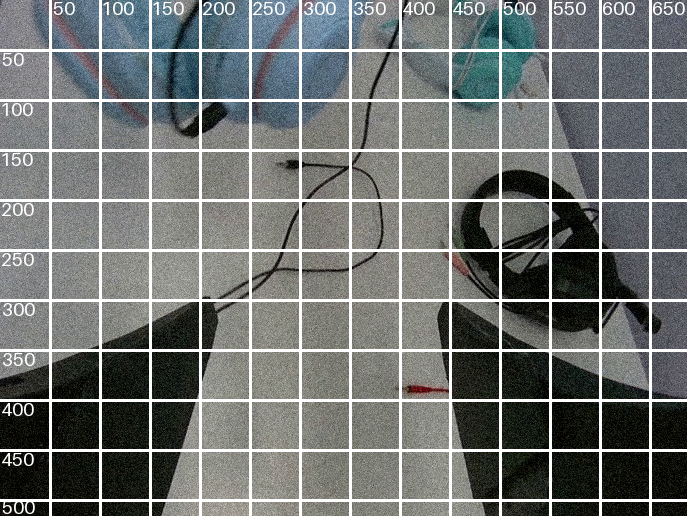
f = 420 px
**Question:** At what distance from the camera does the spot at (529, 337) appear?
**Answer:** approximately 0.463 metres

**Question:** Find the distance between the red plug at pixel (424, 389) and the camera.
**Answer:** approximately 0.393 metres

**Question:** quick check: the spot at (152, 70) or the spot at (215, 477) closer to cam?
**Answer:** the spot at (152, 70)

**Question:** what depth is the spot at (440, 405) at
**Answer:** approximately 0.395 metres

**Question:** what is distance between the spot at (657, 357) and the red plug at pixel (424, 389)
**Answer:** approximately 0.318 metres

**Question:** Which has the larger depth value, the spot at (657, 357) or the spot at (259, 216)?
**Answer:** the spot at (657, 357)

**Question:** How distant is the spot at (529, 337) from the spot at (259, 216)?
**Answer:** approximately 0.319 metres

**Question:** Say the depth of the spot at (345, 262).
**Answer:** approximately 0.416 metres

